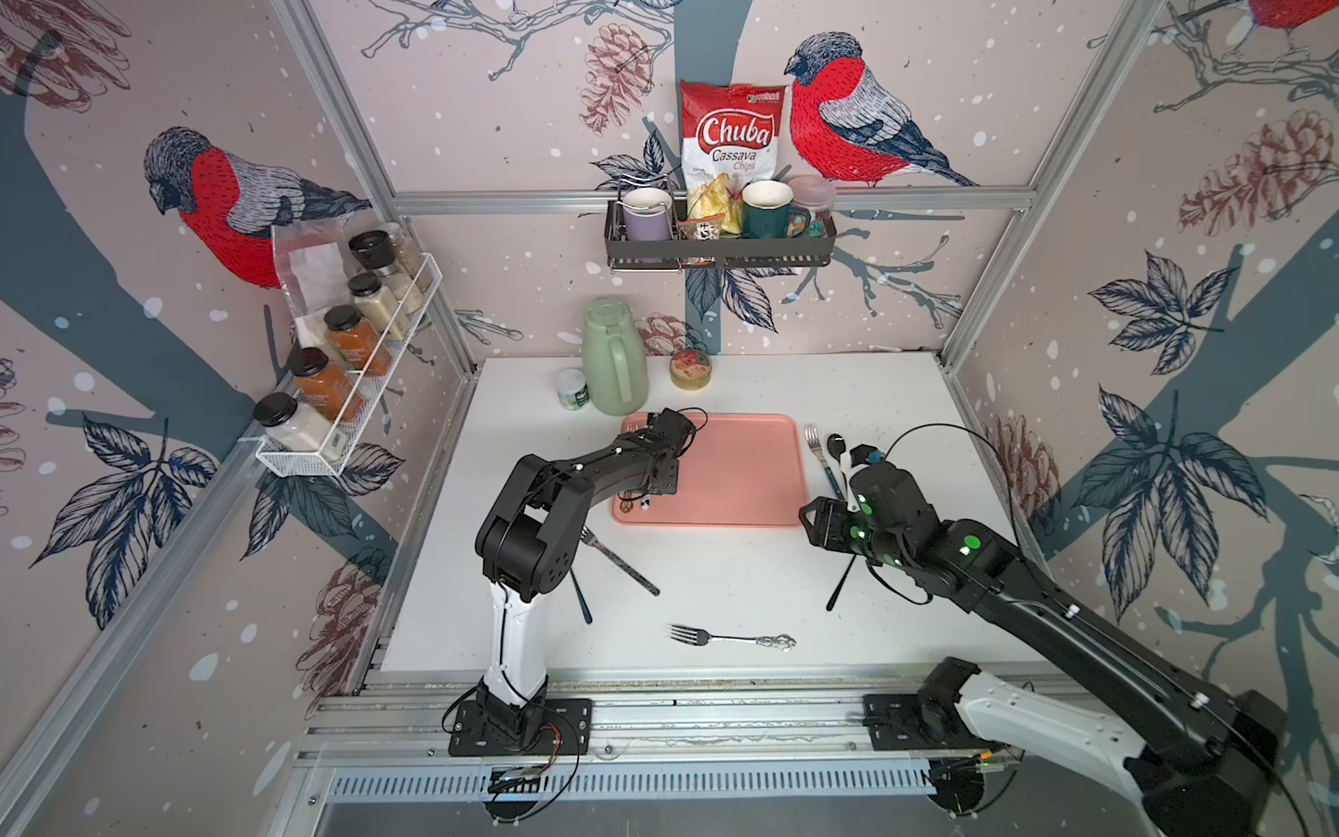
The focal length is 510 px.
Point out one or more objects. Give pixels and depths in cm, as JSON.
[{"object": "large black long spoon", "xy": [830, 603], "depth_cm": 86.3}, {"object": "teal handle fork", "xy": [810, 432], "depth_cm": 108.0}, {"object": "white powder spice jar", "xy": [294, 425], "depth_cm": 61.0}, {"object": "dark green mug", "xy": [768, 213], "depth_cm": 82.7}, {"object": "purple mug", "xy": [646, 211], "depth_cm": 80.2}, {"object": "clear plastic bag", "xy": [313, 256], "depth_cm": 70.8}]
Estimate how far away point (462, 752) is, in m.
0.723
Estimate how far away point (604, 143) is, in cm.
90.1
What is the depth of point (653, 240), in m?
0.854
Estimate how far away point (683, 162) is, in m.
0.829
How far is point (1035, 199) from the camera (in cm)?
93.7
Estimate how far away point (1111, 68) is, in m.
0.775
